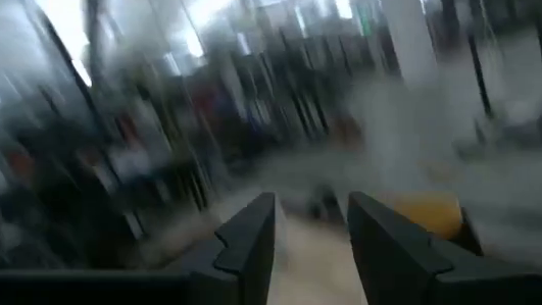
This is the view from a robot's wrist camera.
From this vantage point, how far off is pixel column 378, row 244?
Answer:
3 in or so.
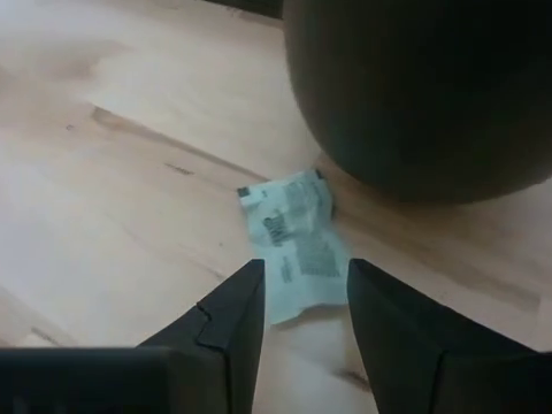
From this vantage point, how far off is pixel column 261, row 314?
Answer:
4 in or so.
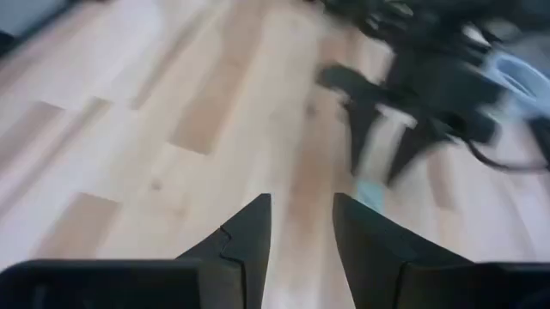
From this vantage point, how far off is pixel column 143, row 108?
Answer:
12 in or so.
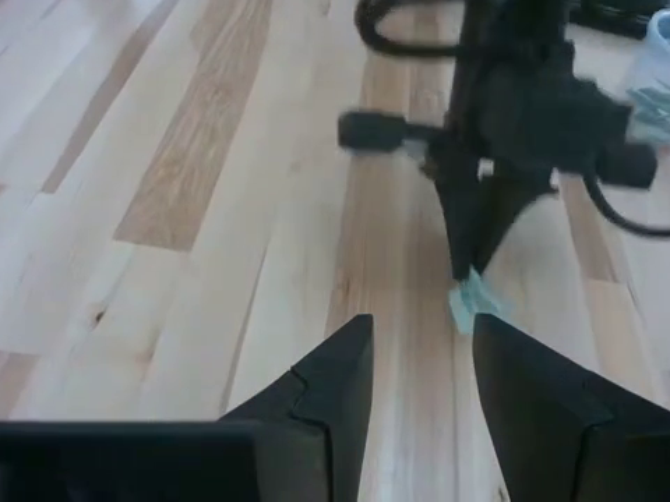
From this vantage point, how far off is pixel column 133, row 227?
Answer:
12 in or so.
